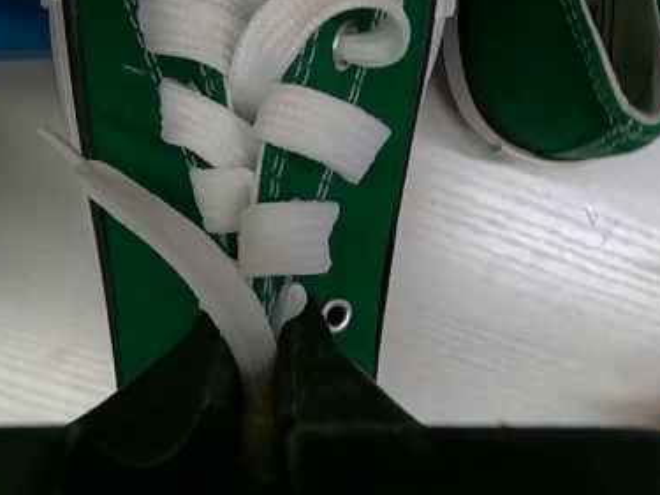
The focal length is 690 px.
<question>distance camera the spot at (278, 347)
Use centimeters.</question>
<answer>10.8 cm</answer>
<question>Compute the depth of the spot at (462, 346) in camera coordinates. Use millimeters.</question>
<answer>244 mm</answer>
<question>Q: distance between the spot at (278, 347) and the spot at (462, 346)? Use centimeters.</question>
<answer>14.8 cm</answer>
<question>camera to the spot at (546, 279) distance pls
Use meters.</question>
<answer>0.244 m</answer>
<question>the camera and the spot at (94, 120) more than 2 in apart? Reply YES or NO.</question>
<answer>YES</answer>
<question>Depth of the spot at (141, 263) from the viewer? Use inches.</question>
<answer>5.9 in</answer>
